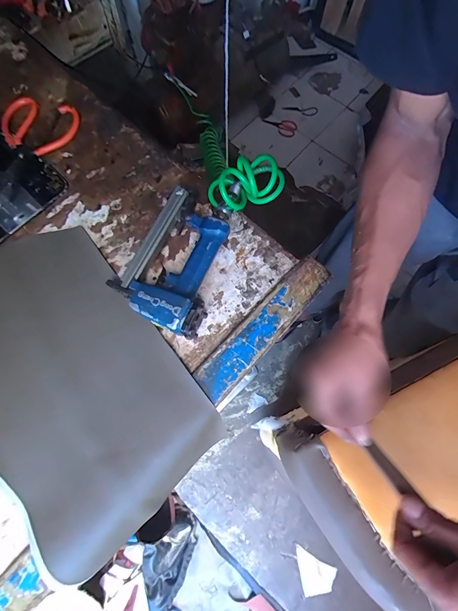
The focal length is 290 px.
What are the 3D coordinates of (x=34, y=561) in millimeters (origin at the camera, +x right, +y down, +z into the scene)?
(-223, 294, 336)

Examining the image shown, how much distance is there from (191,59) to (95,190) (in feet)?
3.28

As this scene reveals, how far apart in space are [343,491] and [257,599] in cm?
95.1

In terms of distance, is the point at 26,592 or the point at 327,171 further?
the point at 327,171

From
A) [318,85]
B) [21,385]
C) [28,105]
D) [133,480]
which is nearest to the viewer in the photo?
[133,480]

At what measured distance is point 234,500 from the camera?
970 mm

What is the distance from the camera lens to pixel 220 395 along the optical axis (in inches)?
15.02

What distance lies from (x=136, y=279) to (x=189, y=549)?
3.513ft

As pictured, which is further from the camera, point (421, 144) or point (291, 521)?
point (291, 521)

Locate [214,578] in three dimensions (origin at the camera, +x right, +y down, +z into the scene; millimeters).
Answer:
(-49, 924, 992)

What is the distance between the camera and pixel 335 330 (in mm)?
334

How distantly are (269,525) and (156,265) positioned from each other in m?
0.96

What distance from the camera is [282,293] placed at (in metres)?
0.42

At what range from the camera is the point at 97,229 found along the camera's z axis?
0.45m

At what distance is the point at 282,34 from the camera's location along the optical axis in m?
1.20

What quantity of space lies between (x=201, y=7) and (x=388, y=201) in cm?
143.2

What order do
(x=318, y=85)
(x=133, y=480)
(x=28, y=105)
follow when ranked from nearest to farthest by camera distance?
(x=133, y=480) → (x=28, y=105) → (x=318, y=85)

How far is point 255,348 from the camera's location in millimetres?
399

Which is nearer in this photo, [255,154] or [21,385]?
[21,385]

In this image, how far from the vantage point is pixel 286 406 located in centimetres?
108.3

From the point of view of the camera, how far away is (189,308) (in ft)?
1.21

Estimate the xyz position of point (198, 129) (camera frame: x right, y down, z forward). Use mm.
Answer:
(-124, -713, 1188)

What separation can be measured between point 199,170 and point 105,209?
2.631 feet
